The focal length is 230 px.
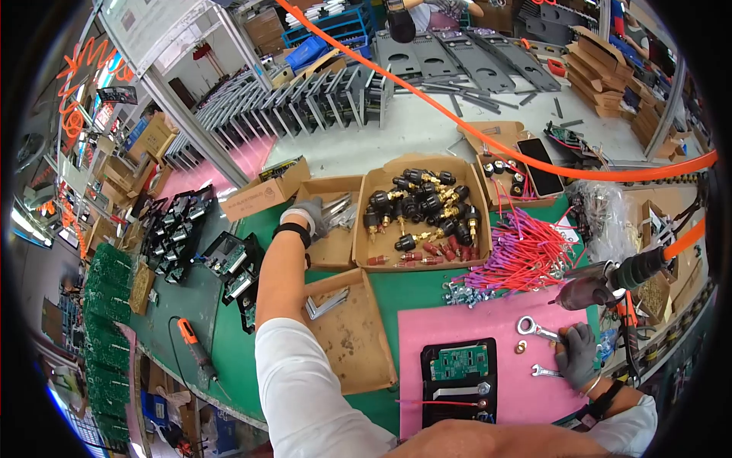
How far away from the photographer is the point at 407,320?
396 mm

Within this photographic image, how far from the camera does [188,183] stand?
3.300 feet

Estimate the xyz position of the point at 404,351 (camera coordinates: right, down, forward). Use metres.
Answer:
(0.065, 0.226, 0.370)

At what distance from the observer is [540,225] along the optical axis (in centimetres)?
37.4

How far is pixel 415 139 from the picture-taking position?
0.630 metres

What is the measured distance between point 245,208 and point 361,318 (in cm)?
34.2

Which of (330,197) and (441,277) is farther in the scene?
(330,197)

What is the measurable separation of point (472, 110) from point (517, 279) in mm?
544

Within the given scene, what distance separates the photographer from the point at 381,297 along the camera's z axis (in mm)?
433

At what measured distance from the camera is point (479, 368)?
0.940 feet

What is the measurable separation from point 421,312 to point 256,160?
2.964 feet

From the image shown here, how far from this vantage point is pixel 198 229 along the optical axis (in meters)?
0.665

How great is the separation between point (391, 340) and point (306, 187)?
0.412 m

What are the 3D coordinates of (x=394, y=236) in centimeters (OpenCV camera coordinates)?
(5.4, 2.5, 48.5)

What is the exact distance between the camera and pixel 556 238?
0.354 metres

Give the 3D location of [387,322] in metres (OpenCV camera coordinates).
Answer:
(0.037, 0.182, 0.405)

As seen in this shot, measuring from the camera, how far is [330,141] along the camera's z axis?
2.360ft

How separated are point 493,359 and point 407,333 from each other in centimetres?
16.1

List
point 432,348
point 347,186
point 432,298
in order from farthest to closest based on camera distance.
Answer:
point 347,186 > point 432,298 > point 432,348

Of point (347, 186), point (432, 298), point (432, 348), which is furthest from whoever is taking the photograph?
point (347, 186)

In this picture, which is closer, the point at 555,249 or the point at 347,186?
the point at 555,249

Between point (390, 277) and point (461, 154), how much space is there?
1.192 ft
